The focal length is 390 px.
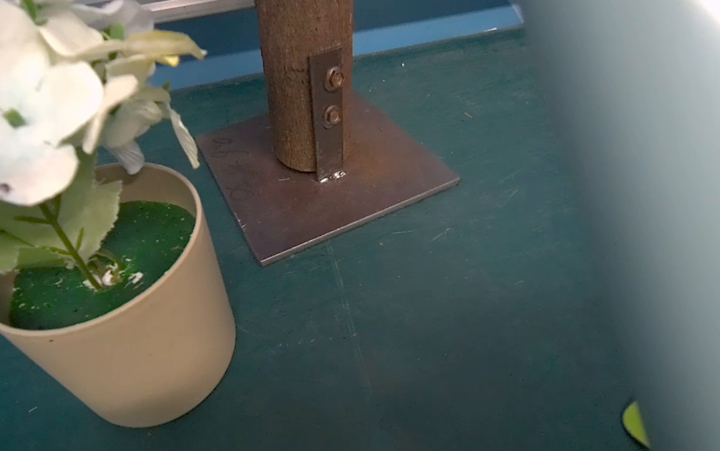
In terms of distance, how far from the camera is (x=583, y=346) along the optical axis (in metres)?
0.196

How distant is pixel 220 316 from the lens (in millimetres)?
158

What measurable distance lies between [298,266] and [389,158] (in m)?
0.103

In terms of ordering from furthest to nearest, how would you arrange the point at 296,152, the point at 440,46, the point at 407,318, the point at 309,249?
the point at 440,46, the point at 296,152, the point at 309,249, the point at 407,318

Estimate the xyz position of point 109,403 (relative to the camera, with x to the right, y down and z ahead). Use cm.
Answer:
(-9.5, 6.3, 13.4)

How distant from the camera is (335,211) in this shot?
0.789 ft

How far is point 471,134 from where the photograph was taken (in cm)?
30.1

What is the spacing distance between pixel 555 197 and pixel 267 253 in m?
0.176

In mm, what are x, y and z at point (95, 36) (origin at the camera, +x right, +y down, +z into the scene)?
(-68, -46, 93)

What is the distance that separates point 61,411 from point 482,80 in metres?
0.357

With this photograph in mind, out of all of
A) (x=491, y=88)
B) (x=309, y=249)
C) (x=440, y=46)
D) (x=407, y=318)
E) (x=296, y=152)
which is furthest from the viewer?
(x=440, y=46)

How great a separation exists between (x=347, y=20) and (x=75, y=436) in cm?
22.5

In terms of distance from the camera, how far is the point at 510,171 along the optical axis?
277 millimetres

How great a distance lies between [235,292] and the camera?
20.2cm

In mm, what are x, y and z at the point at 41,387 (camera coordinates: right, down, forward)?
(-149, 71, 161)

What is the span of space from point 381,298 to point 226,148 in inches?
6.07

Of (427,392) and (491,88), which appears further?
(491,88)

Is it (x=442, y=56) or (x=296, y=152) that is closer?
(x=296, y=152)

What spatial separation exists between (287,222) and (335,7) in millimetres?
110

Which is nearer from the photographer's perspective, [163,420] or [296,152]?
[163,420]

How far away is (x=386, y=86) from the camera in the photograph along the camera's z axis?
34.1cm

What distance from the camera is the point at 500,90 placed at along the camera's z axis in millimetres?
341

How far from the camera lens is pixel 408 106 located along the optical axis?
32.3 cm
